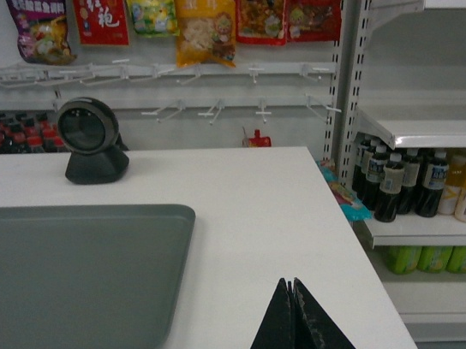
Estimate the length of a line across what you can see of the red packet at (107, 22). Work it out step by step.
Real span ≈ 14.0 cm
Endpoints: (77, 22), (126, 22)
Span in pixels = 126 - 77 = 49 px
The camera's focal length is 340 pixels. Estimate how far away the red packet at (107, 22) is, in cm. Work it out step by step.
Distance = focal length · real span / span in pixels = 340 · 14.0 / 49 = 97.1 cm
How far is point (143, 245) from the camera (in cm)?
42.0
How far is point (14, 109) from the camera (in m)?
1.102
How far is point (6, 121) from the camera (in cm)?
104.2
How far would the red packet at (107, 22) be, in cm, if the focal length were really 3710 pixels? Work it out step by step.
Distance = focal length · real span / span in pixels = 3710 · 14.0 / 49 = 1060.0 cm
